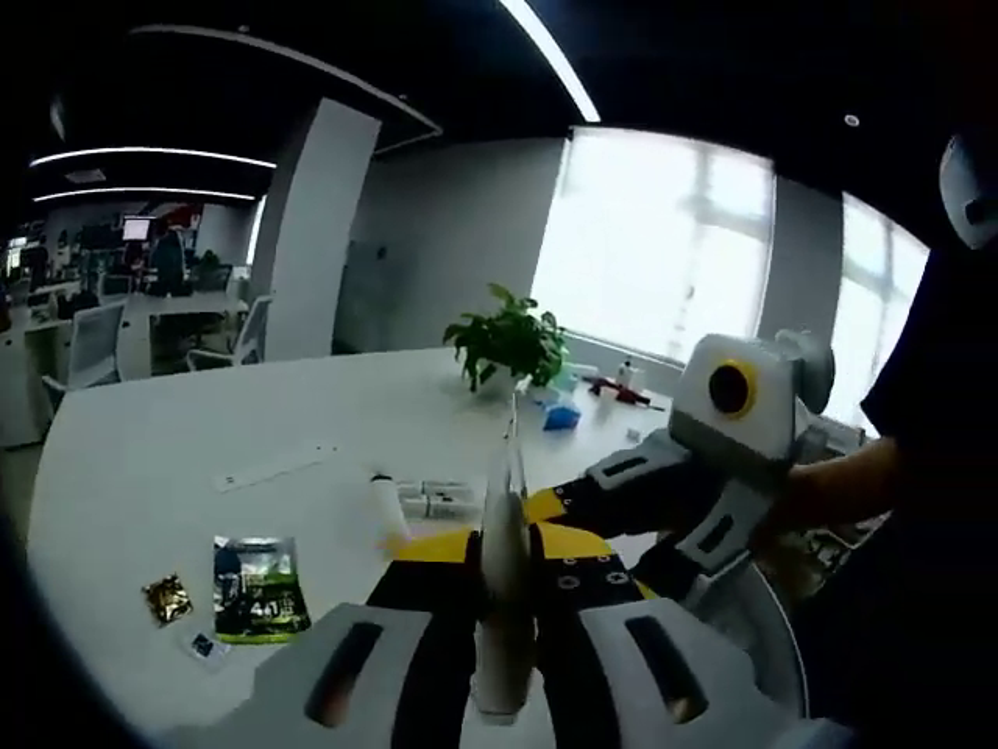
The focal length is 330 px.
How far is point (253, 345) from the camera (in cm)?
162.8
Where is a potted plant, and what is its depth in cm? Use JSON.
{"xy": [515, 344], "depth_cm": 100.8}
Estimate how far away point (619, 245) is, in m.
2.288
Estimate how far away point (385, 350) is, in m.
3.370
